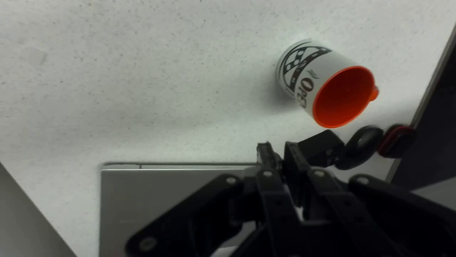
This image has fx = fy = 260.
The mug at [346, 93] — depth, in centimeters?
It's about 34.3 cm away.
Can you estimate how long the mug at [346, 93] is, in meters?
It's about 0.124 m long.
